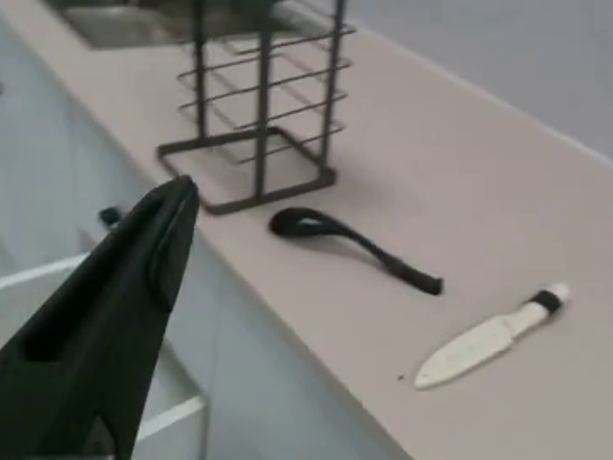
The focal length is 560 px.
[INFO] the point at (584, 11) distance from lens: 30.3 inches
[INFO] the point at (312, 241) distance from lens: 20.1 inches
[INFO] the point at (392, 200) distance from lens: 22.7 inches
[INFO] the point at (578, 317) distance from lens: 18.6 inches
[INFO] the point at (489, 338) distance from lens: 17.1 inches
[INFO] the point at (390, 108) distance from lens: 29.1 inches
